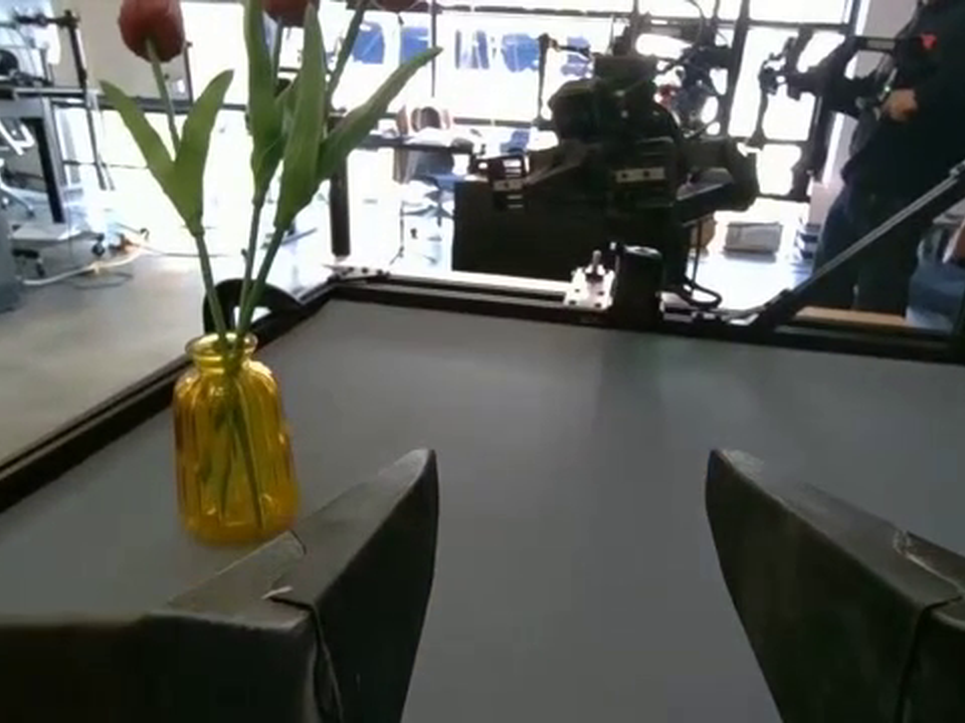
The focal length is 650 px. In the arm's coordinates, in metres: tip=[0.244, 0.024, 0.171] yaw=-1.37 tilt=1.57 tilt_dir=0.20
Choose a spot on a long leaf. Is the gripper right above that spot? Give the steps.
Long leaf: at (200, 123)
Spot straight below the gripper: below the picture
Error right in the picture: about -0.192 m
Error up in the picture: about 0.295 m
Picture right, in the arm's axes = (cos(yaw), sin(yaw)) = (cos(-1.37), sin(-1.37)) = (0.199, -0.980)
Picture up, in the arm's axes = (-sin(yaw), cos(yaw)) = (0.980, 0.199)
Move = error right * picture right + error up * picture up = -0.192 * (0.199, -0.980) + 0.295 * (0.980, 0.199) = (0.251, 0.247) m
Goal = tip + move = (0.244, 0.024) + (0.251, 0.247) = (0.495, 0.271) m
Distance to move = sqrt(0.251^2 + 0.247^2) = 0.352 m
Lined up (within 0.02 m)? 0.352 >= 0.02, so no
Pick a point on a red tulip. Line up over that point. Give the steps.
Red tulip: at (159, 29)
Spot straight below the gripper: below the picture
Error right in the picture: about -0.217 m
Error up in the picture: about 0.311 m
Picture right, in the arm's axes = (cos(yaw), sin(yaw)) = (cos(-1.37), sin(-1.37)) = (0.199, -0.980)
Picture up, in the arm's axes = (-sin(yaw), cos(yaw)) = (0.980, 0.199)
Move = error right * picture right + error up * picture up = -0.217 * (0.199, -0.980) + 0.311 * (0.980, 0.199) = (0.262, 0.275) m
Goal = tip + move = (0.244, 0.024) + (0.262, 0.275) = (0.506, 0.299) m
Distance to move = sqrt(0.262^2 + 0.275^2) = 0.380 m
Lined up before the move (within 0.02 m)? 0.380 >= 0.02, so no
